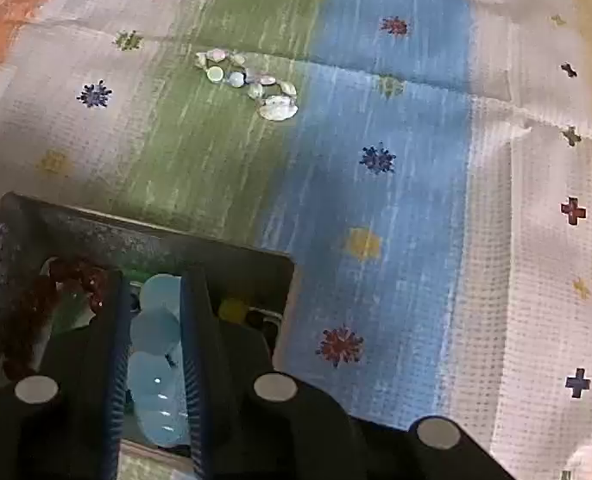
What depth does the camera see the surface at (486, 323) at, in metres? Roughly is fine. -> 0.28 metres.
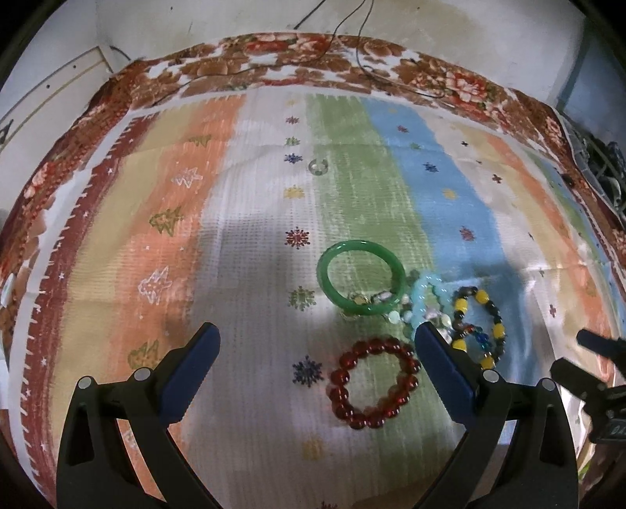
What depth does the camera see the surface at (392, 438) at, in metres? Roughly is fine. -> 0.14 metres.
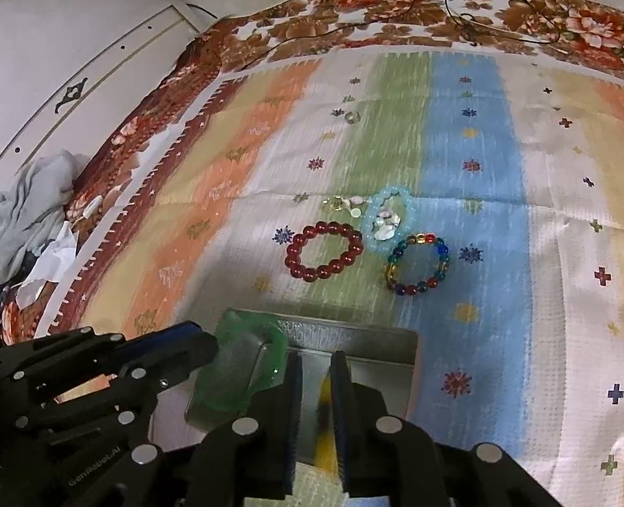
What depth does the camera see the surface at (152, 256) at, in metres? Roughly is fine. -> 0.40 metres.
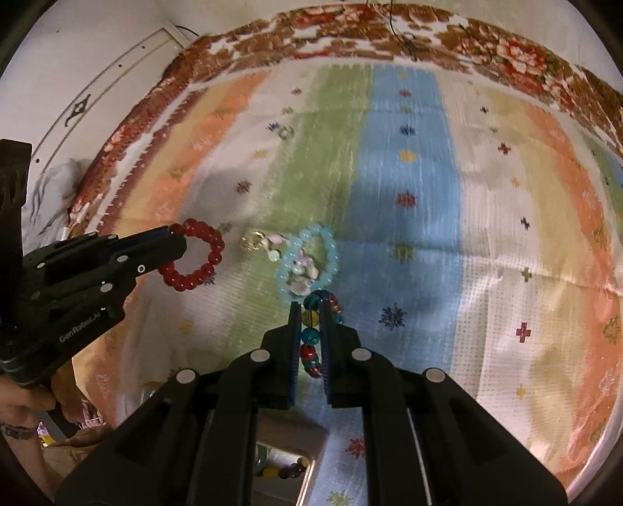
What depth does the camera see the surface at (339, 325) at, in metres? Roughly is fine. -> 0.10 metres.
